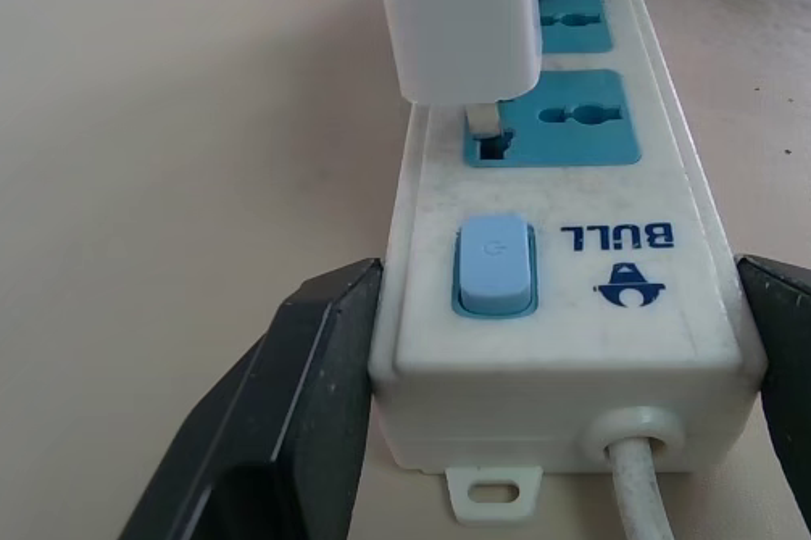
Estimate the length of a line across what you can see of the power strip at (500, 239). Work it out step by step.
Actual size ≈ 6.0 cm
Edge pixels: (384, 277), (703, 174)
Apparent size = √((703 − 384)² + (277 − 174)²) = 335 px
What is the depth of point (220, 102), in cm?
18.4
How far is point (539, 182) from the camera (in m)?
0.116
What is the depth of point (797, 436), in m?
0.082
